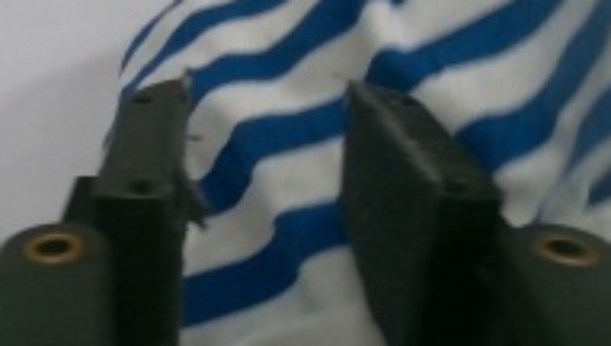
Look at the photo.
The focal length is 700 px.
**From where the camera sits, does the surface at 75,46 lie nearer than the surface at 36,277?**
no

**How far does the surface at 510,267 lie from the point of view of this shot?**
8 cm

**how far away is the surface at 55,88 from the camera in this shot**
22 cm

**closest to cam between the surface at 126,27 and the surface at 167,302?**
the surface at 167,302

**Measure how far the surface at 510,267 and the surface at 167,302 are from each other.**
4 cm

